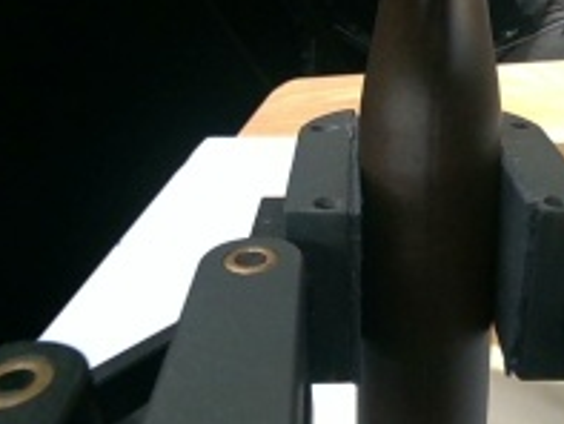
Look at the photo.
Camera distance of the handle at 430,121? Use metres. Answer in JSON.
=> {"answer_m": 0.08}
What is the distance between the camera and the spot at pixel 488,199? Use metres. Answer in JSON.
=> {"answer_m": 0.09}
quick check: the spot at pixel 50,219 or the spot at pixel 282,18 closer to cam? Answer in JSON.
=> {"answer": "spot at pixel 50,219"}
